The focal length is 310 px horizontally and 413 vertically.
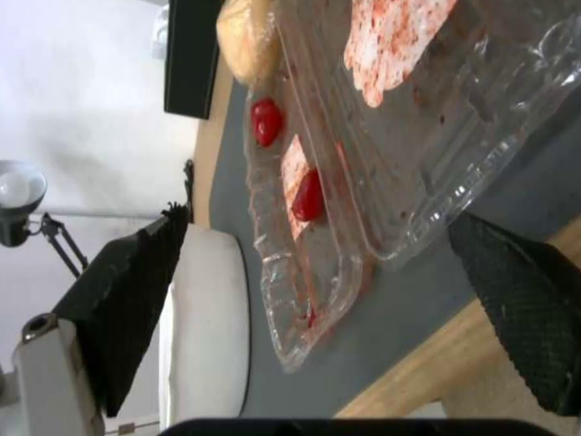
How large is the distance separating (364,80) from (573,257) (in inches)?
5.06

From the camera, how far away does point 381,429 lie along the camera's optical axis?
0.050 metres

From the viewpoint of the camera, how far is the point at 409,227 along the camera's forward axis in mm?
159

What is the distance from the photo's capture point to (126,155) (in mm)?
851

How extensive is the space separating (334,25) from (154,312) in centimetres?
19.6

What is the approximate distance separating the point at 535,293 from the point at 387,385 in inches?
4.38

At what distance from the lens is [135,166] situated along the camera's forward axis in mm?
883

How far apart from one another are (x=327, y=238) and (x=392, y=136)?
77 millimetres

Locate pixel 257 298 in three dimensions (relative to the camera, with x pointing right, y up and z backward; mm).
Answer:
(-39, -71, -366)

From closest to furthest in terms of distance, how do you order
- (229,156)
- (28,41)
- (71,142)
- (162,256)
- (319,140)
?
(162,256), (319,140), (229,156), (28,41), (71,142)

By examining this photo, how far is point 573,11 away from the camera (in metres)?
0.097

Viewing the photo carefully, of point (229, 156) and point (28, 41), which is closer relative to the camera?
point (229, 156)

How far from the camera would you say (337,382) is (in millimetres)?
224

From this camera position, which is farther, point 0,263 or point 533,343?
point 0,263

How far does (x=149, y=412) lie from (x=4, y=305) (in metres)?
0.461

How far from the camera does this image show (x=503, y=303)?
0.091 metres

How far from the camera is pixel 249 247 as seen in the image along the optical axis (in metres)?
0.390

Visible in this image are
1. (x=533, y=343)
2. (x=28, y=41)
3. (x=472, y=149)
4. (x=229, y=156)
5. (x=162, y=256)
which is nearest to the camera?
(x=533, y=343)

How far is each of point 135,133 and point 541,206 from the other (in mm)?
881

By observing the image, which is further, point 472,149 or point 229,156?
point 229,156

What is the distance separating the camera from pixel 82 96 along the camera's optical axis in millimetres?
719

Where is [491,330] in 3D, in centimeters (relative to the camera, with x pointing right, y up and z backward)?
(8.0, -3.3, -12.2)

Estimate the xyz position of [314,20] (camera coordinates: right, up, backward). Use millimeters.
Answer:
(20, 120, -249)
